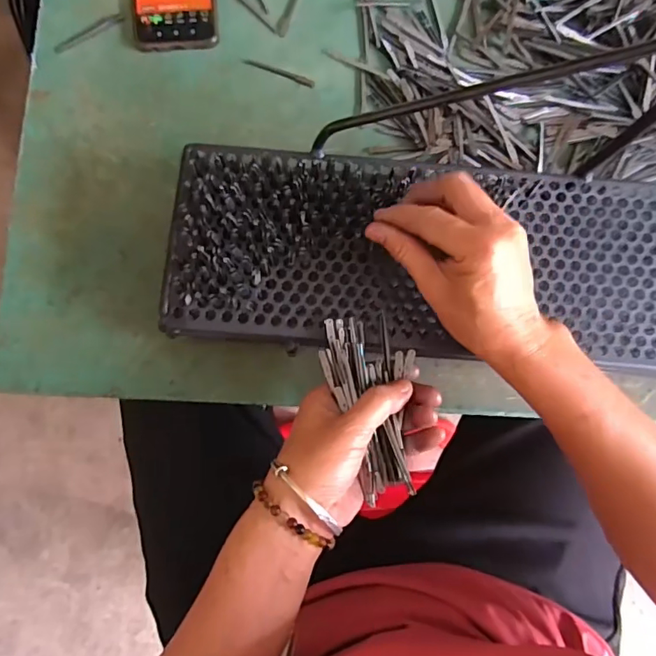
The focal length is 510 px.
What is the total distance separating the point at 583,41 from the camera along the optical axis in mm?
463

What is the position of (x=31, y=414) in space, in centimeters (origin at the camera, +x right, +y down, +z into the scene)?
(-60.1, 17.4, 102.0)

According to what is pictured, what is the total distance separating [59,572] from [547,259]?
42.01 inches

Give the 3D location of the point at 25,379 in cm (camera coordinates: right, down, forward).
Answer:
(-25.3, 4.2, 42.1)

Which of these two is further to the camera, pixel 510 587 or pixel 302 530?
pixel 510 587

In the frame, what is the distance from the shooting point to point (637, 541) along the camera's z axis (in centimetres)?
30.9

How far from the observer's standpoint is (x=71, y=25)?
0.456 m

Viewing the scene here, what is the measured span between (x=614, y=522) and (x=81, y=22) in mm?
583

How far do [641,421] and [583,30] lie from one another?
36.9 cm

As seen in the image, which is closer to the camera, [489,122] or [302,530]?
[302,530]

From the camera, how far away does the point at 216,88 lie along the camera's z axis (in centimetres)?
46.2

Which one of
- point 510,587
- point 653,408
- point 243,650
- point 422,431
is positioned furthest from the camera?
point 653,408

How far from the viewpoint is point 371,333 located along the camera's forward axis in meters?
0.365

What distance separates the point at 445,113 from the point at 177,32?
256mm

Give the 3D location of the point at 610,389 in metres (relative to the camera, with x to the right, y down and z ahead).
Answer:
(0.176, 0.038, 0.320)

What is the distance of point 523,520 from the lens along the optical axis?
0.468 m

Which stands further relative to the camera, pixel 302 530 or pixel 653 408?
pixel 653 408

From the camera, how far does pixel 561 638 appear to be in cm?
36.8

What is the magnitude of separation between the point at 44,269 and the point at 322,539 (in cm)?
31.7

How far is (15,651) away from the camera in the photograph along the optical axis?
97.5 cm

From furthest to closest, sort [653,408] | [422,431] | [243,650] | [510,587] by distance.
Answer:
[653,408] > [510,587] > [422,431] > [243,650]

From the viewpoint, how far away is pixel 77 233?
42.6 cm

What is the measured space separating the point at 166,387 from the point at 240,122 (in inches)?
9.73
